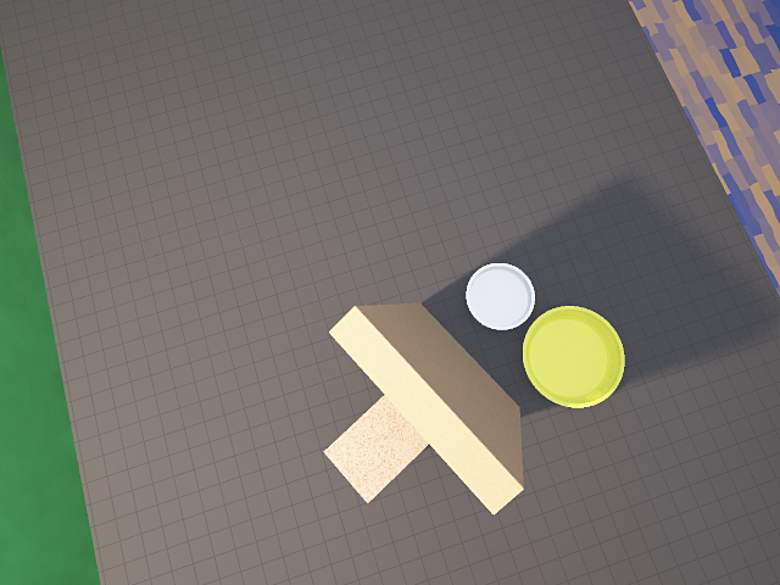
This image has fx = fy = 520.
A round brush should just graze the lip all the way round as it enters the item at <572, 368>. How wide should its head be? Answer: ~3.8 in
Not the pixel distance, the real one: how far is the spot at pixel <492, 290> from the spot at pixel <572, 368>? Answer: ~4.5 in
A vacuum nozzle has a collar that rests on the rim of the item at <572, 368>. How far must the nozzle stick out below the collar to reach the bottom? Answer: ~0.6 in
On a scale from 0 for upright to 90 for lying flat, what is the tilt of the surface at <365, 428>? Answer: ~90 degrees
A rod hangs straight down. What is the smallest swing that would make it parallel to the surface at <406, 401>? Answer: ~72 degrees
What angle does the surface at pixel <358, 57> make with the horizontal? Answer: ~0 degrees
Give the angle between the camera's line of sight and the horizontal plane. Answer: ~77 degrees
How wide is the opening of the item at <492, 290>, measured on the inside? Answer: ~2.6 in
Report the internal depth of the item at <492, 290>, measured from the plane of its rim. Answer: ~0.4 in
